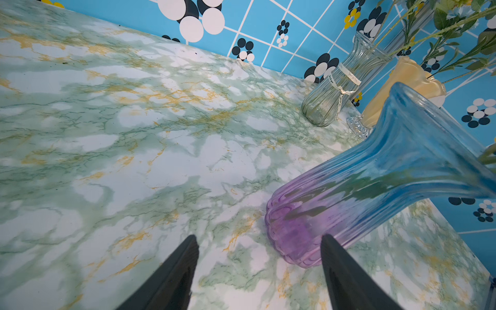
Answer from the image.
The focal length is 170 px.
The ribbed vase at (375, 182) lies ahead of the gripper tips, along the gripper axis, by 2.4 inches.
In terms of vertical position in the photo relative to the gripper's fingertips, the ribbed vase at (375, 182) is further up.
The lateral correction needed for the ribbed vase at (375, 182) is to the right.
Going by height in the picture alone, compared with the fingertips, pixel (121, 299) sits lower.
